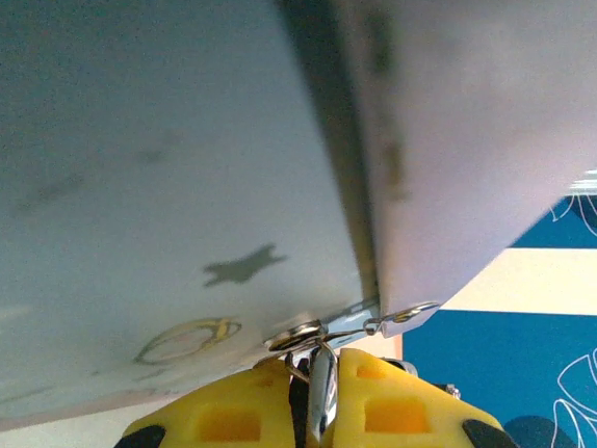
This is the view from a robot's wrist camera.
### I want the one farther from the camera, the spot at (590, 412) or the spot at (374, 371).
the spot at (590, 412)

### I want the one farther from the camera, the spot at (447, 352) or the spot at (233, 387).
the spot at (447, 352)

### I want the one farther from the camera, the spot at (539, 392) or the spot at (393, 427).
the spot at (539, 392)

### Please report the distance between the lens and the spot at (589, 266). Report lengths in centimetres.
66.2 cm

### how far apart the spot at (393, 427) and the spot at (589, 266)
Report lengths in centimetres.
75.3 cm

